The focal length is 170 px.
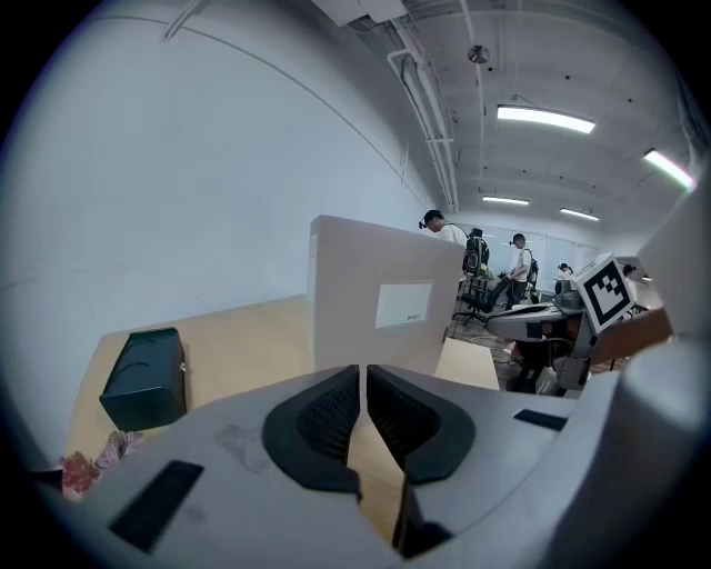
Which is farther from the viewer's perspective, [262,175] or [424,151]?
[424,151]

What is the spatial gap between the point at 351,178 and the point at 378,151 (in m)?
0.62

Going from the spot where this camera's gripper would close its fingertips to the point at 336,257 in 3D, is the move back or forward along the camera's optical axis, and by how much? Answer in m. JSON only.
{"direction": "forward", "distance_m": 0.043}

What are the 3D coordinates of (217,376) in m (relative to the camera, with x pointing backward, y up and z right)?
(-0.275, -0.203, -0.307)

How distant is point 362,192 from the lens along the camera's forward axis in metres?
1.34

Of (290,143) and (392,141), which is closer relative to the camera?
(290,143)

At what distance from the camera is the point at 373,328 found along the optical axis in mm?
191

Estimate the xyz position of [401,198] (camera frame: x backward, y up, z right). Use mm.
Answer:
(-2028, 1121, 578)

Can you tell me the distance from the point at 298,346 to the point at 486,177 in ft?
17.63

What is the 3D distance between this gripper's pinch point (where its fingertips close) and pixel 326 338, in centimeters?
6.6

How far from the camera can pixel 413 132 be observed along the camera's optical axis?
6.734 ft

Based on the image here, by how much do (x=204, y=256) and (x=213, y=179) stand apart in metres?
0.32

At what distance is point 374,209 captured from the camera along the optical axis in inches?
60.72

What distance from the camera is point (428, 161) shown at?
272.1 cm

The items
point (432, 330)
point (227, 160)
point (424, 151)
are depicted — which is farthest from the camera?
point (424, 151)

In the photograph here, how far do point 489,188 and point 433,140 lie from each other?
11.380 feet

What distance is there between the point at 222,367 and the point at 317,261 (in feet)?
1.27

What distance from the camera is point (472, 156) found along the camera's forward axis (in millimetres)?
2868

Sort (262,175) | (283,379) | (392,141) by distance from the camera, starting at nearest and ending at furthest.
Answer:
1. (283,379)
2. (262,175)
3. (392,141)

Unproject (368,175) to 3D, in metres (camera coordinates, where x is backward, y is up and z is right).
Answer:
(-1.355, 0.978, 0.096)

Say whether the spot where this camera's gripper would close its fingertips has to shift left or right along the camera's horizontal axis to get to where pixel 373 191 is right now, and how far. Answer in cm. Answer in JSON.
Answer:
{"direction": "right", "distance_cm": 14.7}

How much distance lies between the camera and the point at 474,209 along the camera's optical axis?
4.14m

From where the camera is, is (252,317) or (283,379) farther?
(252,317)

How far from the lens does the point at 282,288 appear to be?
88.2 centimetres

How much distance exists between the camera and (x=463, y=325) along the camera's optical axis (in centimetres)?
255.2

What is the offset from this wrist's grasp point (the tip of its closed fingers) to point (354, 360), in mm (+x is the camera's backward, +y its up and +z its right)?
(-73, -36, -11)

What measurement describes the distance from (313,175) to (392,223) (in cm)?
121.9
